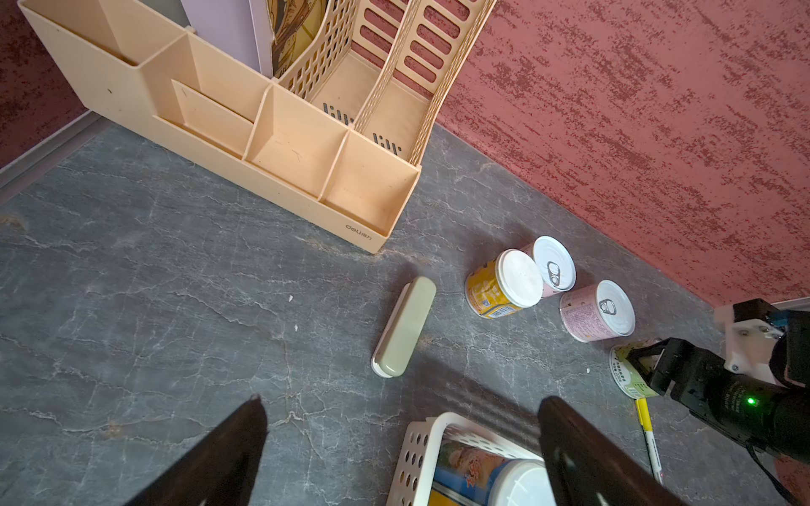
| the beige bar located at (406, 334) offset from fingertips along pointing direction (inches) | 6.3 |
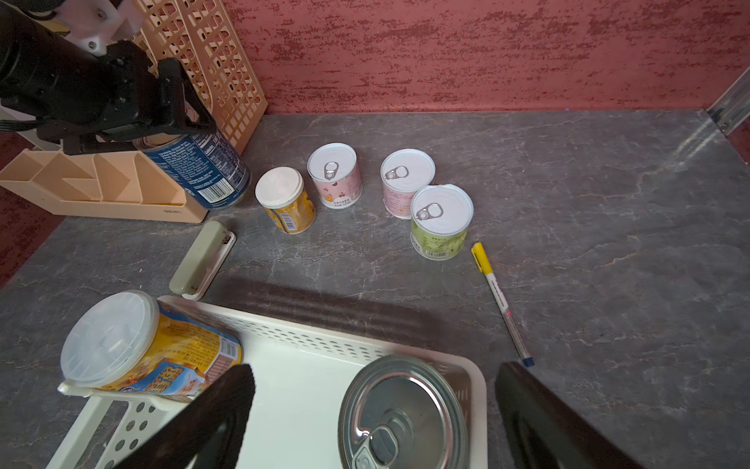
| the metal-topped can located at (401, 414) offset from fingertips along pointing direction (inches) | 1.8 |
